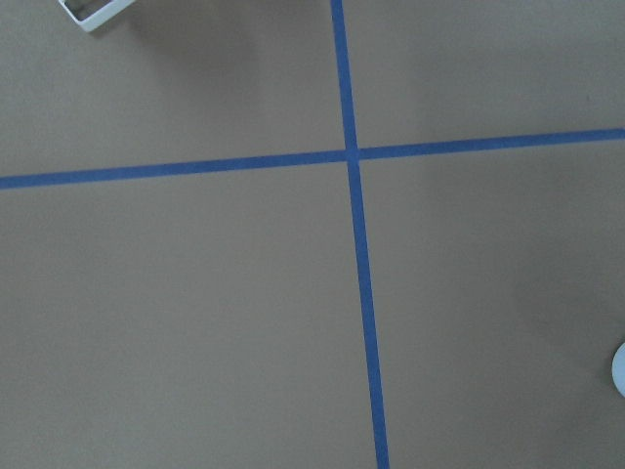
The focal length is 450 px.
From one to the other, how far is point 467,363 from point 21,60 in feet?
1.438

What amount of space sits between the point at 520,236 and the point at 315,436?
233 mm

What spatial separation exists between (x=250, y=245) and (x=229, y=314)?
58 mm

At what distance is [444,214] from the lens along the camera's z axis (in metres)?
0.375

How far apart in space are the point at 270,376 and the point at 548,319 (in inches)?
9.19

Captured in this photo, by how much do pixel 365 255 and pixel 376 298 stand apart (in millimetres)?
36

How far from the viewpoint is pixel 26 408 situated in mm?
357

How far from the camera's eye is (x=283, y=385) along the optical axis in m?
0.365

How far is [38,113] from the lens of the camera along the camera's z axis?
1.198 ft

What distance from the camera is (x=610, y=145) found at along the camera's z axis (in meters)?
0.382

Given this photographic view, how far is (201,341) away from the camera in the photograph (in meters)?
0.364

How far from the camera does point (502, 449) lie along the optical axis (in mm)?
370

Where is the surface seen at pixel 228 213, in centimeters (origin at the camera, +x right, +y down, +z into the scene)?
(-6.9, -1.9, 36.8)

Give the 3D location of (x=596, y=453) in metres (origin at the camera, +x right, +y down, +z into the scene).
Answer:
(0.234, 0.179, 0.373)

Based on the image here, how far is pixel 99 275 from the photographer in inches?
14.28

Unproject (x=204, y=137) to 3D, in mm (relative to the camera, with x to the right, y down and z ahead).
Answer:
(-88, -81, 370)

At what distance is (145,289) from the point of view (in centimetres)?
36.4

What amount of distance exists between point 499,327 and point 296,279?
6.75 inches
